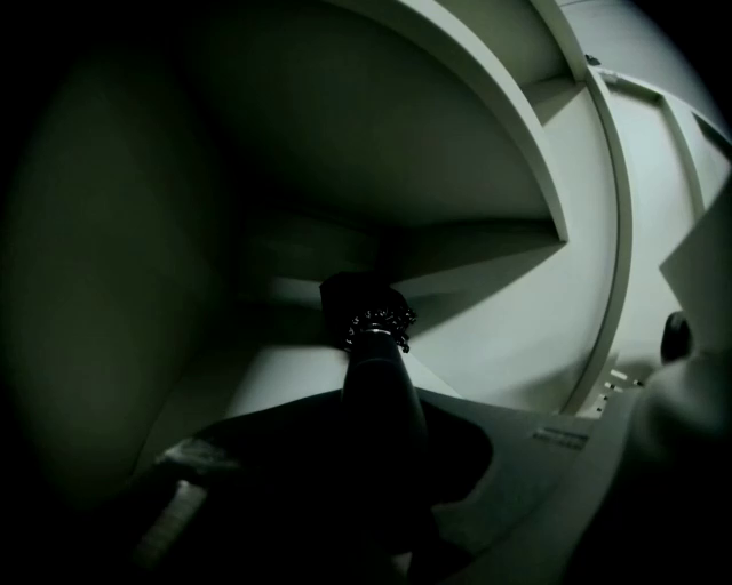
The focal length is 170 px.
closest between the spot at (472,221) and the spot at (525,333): spot at (525,333)
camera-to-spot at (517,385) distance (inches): 4.9
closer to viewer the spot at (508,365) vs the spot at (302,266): spot at (508,365)
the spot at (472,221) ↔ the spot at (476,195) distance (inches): 2.6
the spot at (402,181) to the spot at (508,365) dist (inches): 7.9
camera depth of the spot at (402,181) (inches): 5.1
